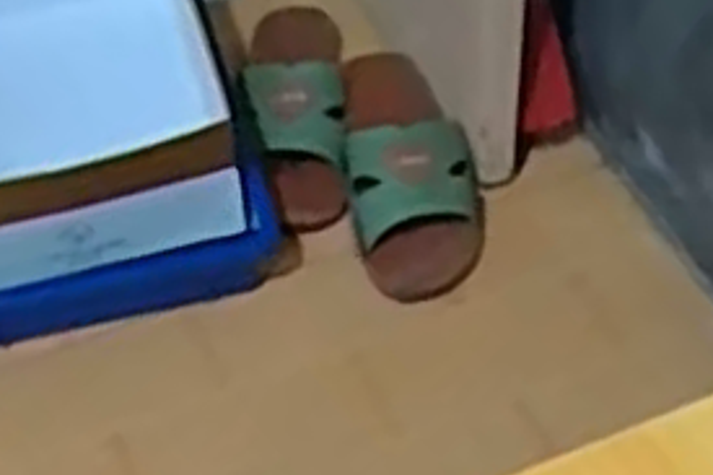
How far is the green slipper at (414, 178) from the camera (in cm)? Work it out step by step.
Edge pixels: (387, 53), (431, 299)
Actual size across the view: about 17.9 cm
Size in the image = sqrt((431 - 387)^2 + (299 - 53)^2) = 250 px
Focal length: about 1550 px
Depth = focal length * actual size / size in the image = 1550 * 17.9 / 250 = 111.0 cm
